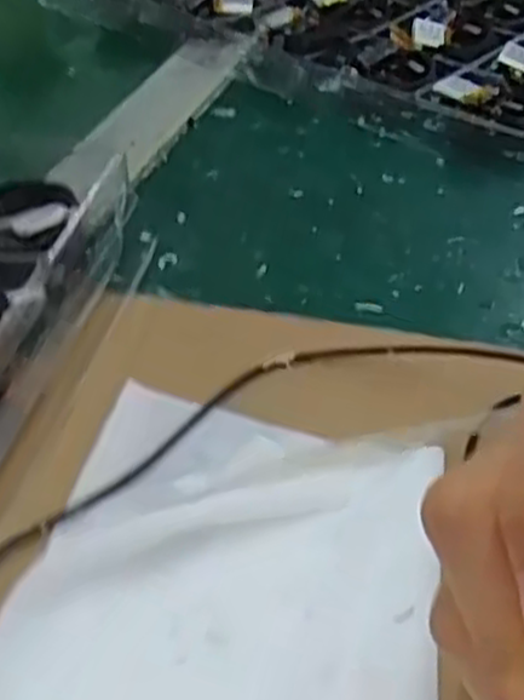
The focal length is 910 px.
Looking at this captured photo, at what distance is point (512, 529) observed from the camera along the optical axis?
5.54 inches

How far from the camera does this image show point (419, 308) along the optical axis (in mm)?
360

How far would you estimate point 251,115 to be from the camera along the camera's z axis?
48.8cm

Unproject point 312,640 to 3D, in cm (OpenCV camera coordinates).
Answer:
(1.4, 7.6, 24.2)

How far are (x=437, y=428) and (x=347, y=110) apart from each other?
0.244m

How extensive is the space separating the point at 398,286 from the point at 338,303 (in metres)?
0.030

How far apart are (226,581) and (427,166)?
258 mm

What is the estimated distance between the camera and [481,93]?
17.86 inches

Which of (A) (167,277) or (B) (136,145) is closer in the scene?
(A) (167,277)

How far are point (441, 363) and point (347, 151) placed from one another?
6.97 inches

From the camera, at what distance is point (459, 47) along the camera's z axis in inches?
20.09

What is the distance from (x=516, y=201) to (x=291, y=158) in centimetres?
11.5

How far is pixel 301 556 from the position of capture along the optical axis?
259 mm

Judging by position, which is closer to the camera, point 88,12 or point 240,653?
point 240,653

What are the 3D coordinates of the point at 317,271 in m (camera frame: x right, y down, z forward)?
(0.024, -0.033, 0.380)

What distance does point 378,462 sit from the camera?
28.3cm

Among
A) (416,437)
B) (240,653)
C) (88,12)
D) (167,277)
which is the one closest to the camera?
(240,653)

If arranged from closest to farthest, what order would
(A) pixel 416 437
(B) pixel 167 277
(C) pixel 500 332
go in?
(A) pixel 416 437 → (C) pixel 500 332 → (B) pixel 167 277

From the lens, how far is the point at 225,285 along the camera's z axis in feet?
1.238

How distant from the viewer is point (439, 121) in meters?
0.446

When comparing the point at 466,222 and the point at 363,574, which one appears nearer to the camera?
the point at 363,574

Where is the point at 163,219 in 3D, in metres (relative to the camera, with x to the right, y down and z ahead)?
(-0.043, -0.058, 0.413)

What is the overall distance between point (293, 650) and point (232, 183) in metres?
0.255
